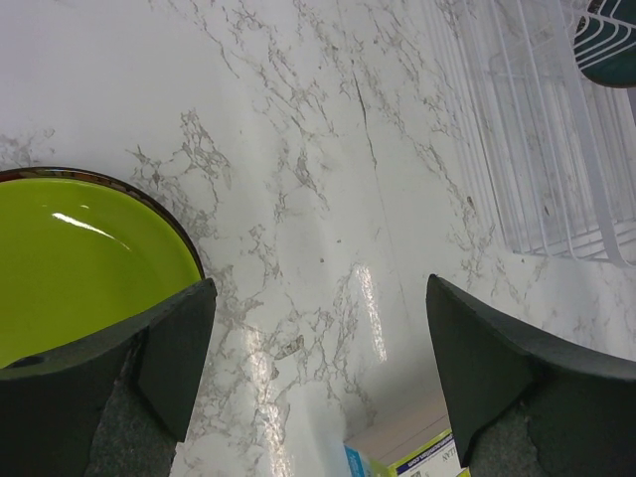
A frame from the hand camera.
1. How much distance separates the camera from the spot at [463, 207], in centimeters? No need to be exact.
The depth is 39 centimeters.
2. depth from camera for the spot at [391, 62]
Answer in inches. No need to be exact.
15 inches.
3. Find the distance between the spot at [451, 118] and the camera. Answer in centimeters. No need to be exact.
Around 40 centimeters.
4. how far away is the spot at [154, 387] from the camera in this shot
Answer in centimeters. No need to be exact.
About 10 centimeters.
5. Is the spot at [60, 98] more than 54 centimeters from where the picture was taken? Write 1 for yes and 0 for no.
0
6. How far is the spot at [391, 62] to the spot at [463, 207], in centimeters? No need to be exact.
I get 16 centimeters.
